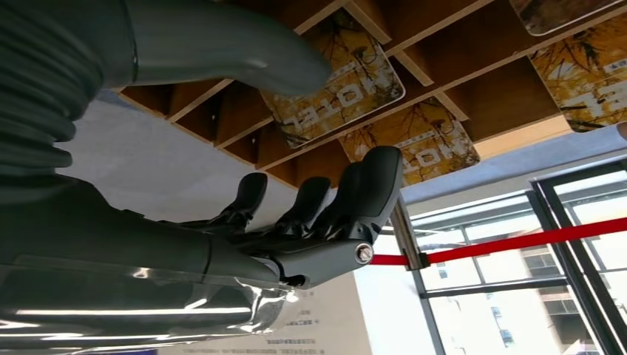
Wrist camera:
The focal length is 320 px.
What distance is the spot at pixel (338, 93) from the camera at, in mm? approximately 114 millimetres
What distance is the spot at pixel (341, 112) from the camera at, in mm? approximately 115 millimetres
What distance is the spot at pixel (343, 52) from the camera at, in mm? approximately 109 millimetres
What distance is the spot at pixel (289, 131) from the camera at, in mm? approximately 125 millimetres
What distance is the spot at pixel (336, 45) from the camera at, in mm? approximately 110 millimetres
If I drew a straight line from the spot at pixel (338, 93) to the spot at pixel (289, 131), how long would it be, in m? approximately 0.025 metres
